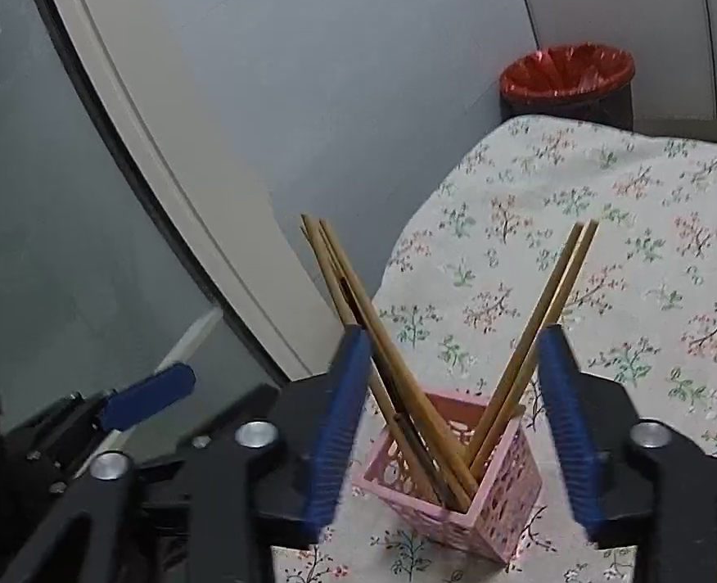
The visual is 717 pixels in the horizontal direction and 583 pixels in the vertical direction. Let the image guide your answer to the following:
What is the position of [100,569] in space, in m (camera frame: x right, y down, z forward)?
(-0.039, 0.041, 0.058)

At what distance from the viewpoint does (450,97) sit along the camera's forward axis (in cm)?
77.9

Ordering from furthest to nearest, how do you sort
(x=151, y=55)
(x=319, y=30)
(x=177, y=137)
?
(x=319, y=30)
(x=177, y=137)
(x=151, y=55)

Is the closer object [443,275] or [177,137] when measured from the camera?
[177,137]

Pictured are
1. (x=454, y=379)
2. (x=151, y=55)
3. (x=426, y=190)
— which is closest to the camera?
(x=151, y=55)

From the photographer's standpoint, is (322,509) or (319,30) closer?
(322,509)

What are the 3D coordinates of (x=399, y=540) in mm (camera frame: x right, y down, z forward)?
(21, 180, 333)

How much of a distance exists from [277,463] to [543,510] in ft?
0.929

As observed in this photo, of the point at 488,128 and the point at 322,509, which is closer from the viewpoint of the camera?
the point at 322,509

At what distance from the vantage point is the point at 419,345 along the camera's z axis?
1.496 feet

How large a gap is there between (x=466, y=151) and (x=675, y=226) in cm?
48.1

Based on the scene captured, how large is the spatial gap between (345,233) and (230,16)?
1.025ft

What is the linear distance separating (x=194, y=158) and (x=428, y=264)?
0.252 metres

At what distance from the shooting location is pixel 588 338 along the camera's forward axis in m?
0.378

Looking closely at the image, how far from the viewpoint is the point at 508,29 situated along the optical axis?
0.876 metres

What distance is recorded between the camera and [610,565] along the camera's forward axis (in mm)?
253

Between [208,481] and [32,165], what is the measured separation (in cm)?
30.5

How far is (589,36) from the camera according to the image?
0.875m

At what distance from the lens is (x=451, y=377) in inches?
16.39

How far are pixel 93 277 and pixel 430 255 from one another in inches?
12.57

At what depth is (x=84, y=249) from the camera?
32.3cm

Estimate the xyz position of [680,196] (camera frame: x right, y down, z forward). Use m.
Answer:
(0.321, -0.088, 0.425)

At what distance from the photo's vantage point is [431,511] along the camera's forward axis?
0.240 m
